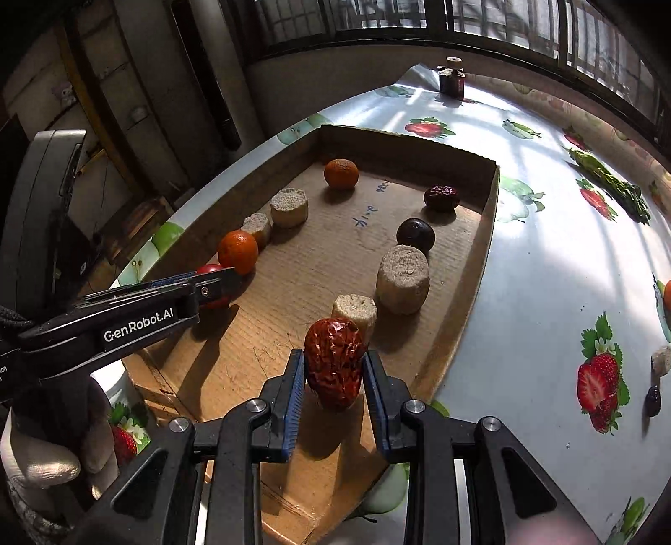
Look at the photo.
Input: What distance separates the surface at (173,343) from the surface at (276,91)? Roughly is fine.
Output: 183 cm
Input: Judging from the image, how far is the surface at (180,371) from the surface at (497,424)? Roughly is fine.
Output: 19 cm
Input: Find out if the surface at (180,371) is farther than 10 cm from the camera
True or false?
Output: true
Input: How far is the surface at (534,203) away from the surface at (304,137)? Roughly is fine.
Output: 25 cm
